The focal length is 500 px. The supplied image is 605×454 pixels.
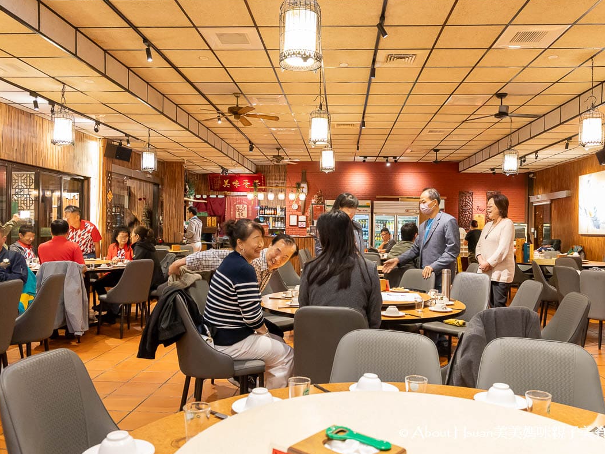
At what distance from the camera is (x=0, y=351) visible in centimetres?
368

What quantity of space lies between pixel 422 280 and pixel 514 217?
11.3 meters

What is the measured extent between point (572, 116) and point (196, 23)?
6.04 m

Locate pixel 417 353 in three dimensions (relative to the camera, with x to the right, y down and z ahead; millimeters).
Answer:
(486, 535, 2092)

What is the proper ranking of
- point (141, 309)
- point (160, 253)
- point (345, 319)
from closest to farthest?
point (345, 319) → point (141, 309) → point (160, 253)

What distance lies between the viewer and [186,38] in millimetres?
5572

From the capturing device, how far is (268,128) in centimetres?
1030

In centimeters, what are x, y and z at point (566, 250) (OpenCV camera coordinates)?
(699, 62, 1295)

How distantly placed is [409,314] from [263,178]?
42.4 ft

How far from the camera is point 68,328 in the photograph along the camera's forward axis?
220 inches

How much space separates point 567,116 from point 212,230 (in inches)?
409

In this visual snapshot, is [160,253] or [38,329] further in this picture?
[160,253]

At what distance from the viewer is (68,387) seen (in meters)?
1.74

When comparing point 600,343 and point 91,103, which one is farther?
point 91,103

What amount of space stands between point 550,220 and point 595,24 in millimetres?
10006

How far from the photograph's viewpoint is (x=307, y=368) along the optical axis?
2824 mm

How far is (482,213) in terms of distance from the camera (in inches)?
585

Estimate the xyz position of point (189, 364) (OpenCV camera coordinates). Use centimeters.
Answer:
(-69, 84, 306)

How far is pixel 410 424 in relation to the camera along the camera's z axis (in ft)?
4.48

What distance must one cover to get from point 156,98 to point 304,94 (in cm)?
232

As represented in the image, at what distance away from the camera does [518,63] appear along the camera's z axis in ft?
20.2

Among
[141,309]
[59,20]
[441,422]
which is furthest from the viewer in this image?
[141,309]

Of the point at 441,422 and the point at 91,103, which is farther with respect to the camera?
the point at 91,103
